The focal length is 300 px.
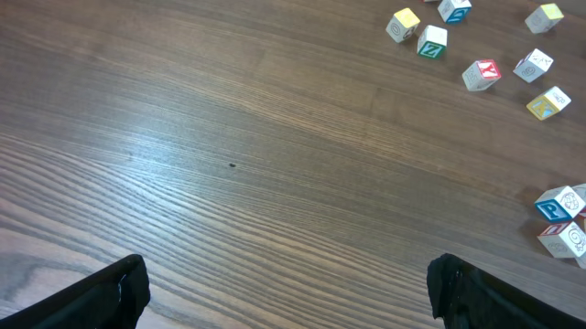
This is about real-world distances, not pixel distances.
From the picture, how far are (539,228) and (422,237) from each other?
0.158 m

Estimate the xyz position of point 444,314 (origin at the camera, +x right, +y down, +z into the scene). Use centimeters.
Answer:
(4.7, 4.7, 9.3)

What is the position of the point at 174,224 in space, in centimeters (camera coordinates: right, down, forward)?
(-12.9, 6.4, 32.0)

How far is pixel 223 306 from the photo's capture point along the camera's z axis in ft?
0.980

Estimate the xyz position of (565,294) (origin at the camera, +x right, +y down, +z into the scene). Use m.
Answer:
(0.316, 0.151, 0.342)

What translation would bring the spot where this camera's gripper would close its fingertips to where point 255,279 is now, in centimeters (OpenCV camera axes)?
(-3.9, 8.6, 21.6)

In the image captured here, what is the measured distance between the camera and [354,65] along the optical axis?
422mm

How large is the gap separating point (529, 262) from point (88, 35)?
62.7 cm

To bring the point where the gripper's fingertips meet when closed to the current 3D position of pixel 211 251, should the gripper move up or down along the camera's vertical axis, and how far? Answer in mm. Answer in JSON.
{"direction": "down", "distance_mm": 58}

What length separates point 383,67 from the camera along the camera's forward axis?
1.399 feet

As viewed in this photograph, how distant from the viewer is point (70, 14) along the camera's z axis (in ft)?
1.306

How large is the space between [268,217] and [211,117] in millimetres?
144

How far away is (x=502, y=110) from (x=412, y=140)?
6.12 inches

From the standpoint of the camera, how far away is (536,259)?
0.353 metres

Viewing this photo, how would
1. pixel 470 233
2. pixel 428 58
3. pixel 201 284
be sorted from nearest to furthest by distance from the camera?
1. pixel 201 284
2. pixel 470 233
3. pixel 428 58

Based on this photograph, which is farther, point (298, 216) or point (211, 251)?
point (298, 216)

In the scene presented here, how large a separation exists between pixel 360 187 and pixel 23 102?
0.413 m

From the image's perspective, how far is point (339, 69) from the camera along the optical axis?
1.367 ft

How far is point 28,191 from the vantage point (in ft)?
1.033

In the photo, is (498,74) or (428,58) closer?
(498,74)

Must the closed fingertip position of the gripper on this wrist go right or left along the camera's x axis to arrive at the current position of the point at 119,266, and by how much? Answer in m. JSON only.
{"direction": "left", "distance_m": 0.048}

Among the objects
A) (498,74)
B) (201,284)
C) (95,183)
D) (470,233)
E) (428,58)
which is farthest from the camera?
(428,58)

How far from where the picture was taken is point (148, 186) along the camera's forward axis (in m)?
0.331

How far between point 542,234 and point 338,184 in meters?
0.256

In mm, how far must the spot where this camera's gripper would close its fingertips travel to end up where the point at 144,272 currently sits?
48

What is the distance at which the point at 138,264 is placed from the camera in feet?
0.297
